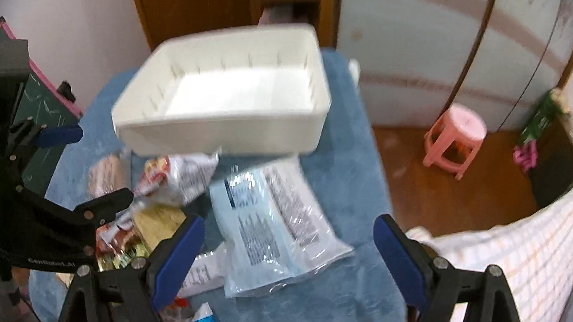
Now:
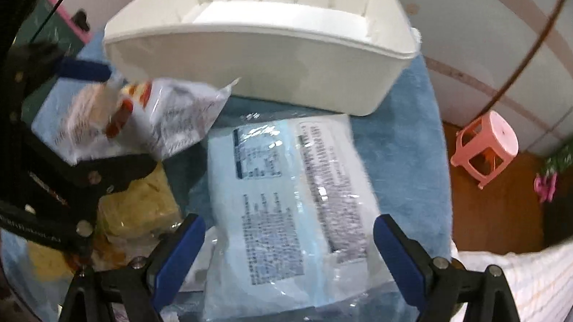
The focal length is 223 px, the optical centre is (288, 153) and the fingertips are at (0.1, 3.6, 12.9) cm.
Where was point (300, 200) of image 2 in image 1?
[271, 214]
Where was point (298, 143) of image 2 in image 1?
[265, 181]
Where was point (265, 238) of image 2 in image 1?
[254, 238]
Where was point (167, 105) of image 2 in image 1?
[182, 172]
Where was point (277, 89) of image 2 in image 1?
[247, 146]
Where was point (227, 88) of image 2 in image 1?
[216, 155]
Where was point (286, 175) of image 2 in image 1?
[261, 202]
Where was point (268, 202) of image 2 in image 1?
[252, 218]
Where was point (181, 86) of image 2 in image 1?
[187, 158]
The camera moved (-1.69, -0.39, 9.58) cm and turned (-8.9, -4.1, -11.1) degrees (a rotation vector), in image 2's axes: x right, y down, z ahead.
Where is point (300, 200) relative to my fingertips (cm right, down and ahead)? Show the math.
Match in image 1: (271, 214)
Lens distortion: too large to triangulate
Depth by eye ≈ 13.3 cm
Right of the camera = (x − centre x) × depth / focal length = (300 − 288) × 13.3 / 223 = 0.7 cm
Down from the camera = (y − centre y) × depth / focal length = (200 − 153) × 13.3 / 223 = 2.8 cm
From the fingertips = (right, down, depth) − fingertips = (0.7, 2.8, 13.3) − (0.1, 3.6, 12.9) = (0.6, -0.8, 0.4) cm
Between the fingers? maybe
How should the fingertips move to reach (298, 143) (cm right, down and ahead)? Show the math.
Match in image 1: (265, 181)
Lens distortion: small
With the camera's turn undone = (265, 181) rotated by (8.9, 4.1, 11.1) degrees = (279, 143)
Disparity in x = 279 − 298 = -19 px
Pixels from centre = 279 − 288 = -9 px
Depth = (focal length × move right − pixels from centre × move ahead) / disparity = (223 × (-1.69) − (-9) × 9.58) / (-19) = (-376.87 − (-86.22)) / (-19) = -290.65 / (-19) = 15.3 cm
Right of the camera = (x − centre x) × depth / focal length = (298 − 288) × 15.3 / 223 = 0.7 cm
Down from the camera = (y − centre y) × depth / focal length = (143 − 153) × 15.3 / 223 = -0.7 cm
From the fingertips = (right, down, depth) − fingertips = (0.7, -0.7, 15.3) − (0.1, 3.6, 12.9) = (0.6, -4.3, 2.4) cm
Between the fingers? no
